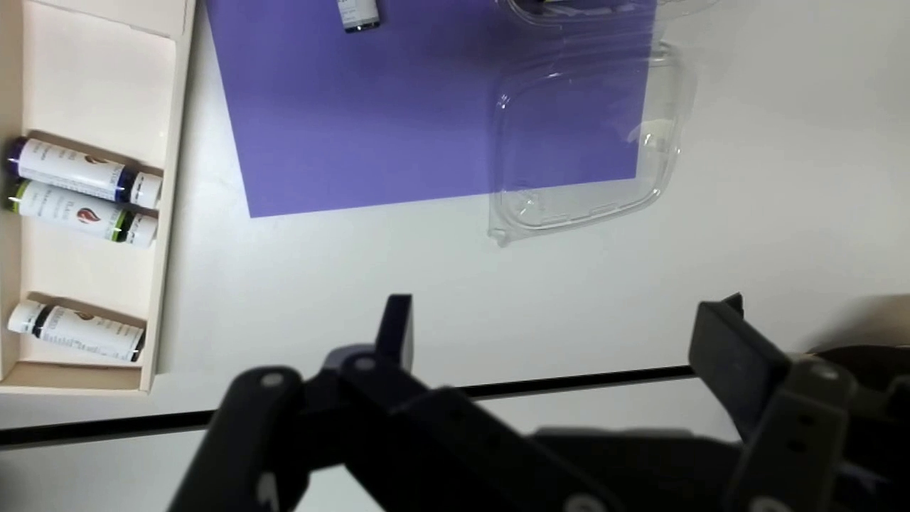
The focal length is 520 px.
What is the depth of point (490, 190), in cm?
42.9
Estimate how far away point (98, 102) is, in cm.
32.1
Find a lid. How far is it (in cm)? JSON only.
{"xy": [592, 102], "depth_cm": 42.6}
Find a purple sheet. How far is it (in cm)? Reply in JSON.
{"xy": [361, 107], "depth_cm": 37.3}
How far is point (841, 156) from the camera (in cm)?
53.9
